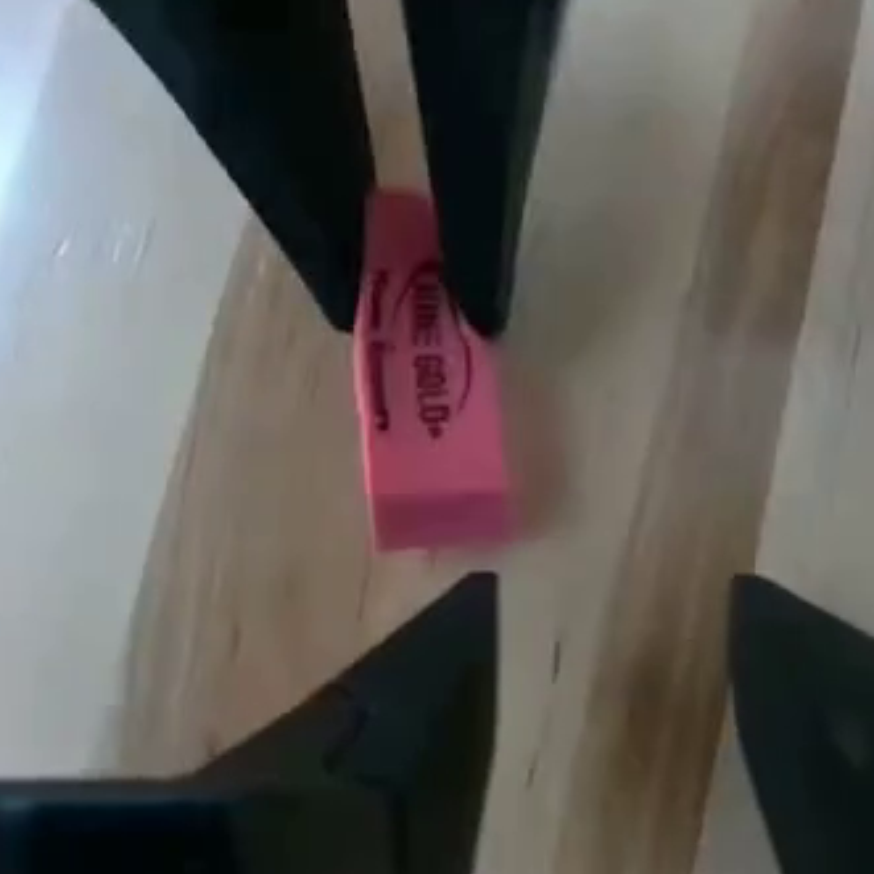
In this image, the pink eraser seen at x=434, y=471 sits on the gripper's left.
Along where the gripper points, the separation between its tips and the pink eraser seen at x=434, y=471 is 0.2 in.
